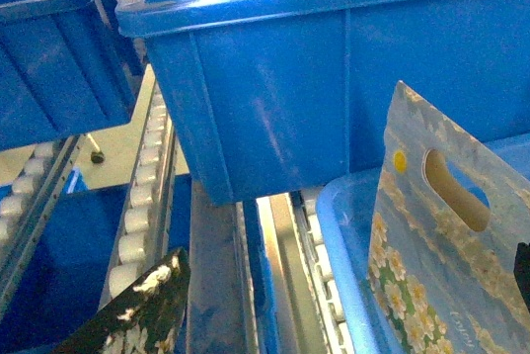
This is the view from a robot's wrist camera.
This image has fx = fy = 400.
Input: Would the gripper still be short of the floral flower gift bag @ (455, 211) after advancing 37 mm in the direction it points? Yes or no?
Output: yes
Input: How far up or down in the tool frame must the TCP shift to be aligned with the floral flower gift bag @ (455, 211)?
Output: down: 32 mm
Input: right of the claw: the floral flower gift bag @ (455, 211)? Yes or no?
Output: yes
